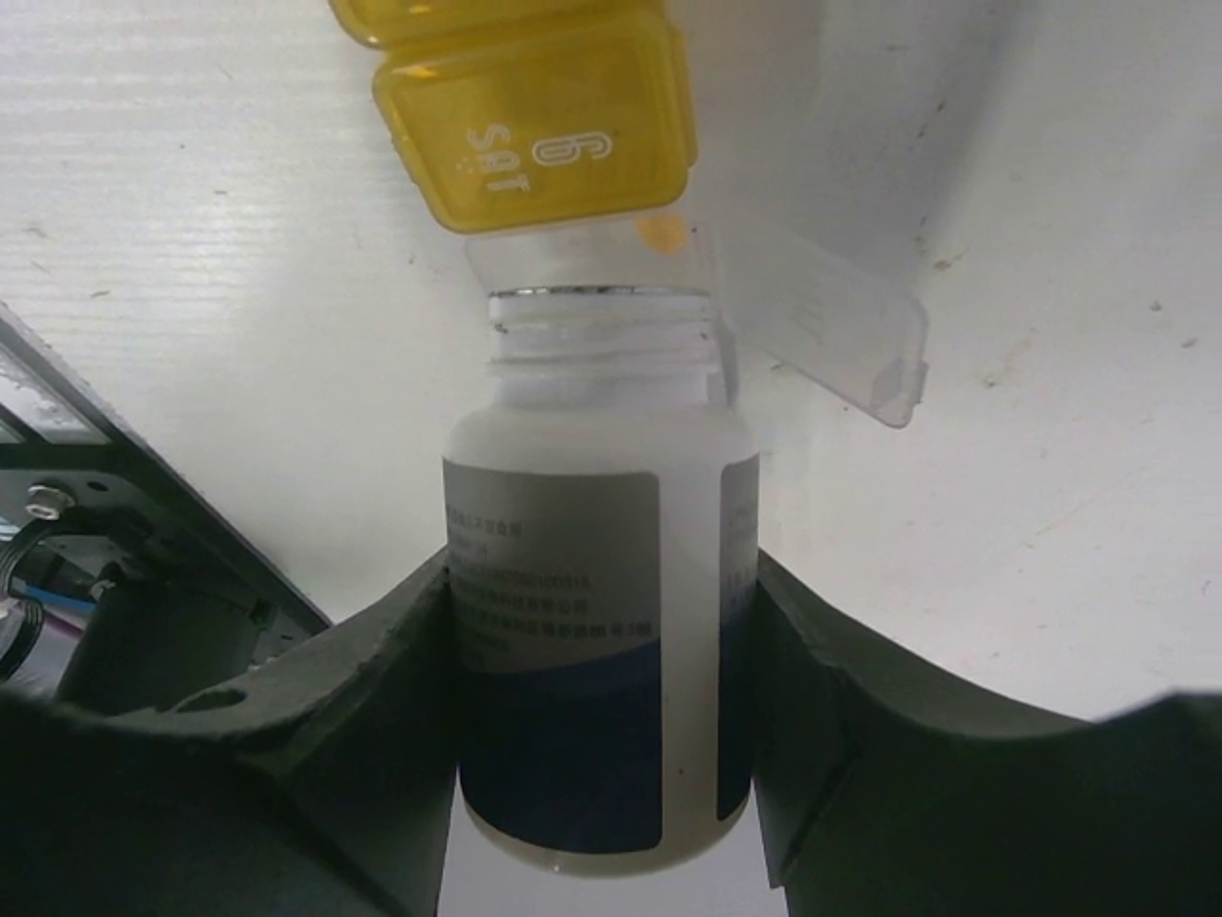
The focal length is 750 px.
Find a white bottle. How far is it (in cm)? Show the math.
Pixel: (604, 486)
Opposite edges: (601, 287), (601, 874)
Apparent size = 874 - 287 = 587 px
True size ~ 8.4 cm
Depth = focal length * true size / apparent size = 750 * 8.4 / 587 = 10.7 cm
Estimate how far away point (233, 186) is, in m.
0.142
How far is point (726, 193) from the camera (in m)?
0.136
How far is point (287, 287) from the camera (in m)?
0.164
